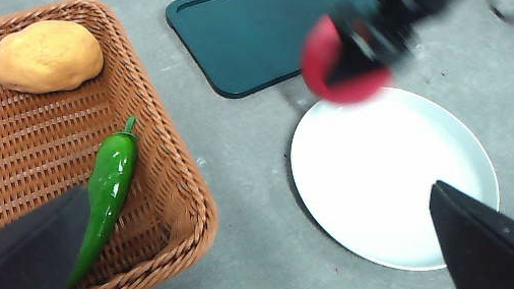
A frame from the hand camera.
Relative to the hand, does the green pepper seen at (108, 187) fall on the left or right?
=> Left.
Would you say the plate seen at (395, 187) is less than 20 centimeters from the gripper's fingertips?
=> No.
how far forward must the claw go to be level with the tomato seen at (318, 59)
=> Around 286 millimeters.
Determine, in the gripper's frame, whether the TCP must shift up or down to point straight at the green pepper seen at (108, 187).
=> Down.
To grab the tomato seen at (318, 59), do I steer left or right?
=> Right.
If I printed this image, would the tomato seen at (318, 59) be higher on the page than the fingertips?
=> Yes.
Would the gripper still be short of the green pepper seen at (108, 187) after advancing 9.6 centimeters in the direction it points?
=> Yes.
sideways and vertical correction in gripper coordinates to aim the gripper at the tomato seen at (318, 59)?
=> Right: 49 millimeters, then down: 51 millimeters.
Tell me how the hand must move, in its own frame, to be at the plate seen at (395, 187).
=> Right: 122 millimeters, then down: 165 millimeters, then forward: 259 millimeters.
